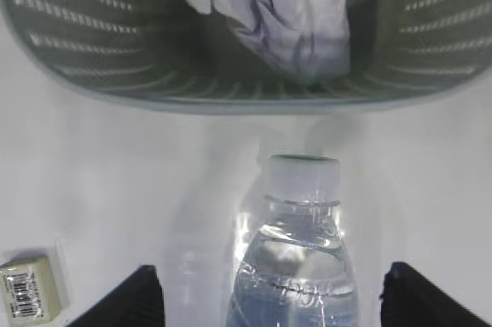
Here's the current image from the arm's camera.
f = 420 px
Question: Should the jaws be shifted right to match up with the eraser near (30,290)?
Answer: No.

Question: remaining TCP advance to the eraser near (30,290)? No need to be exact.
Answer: 3 in.

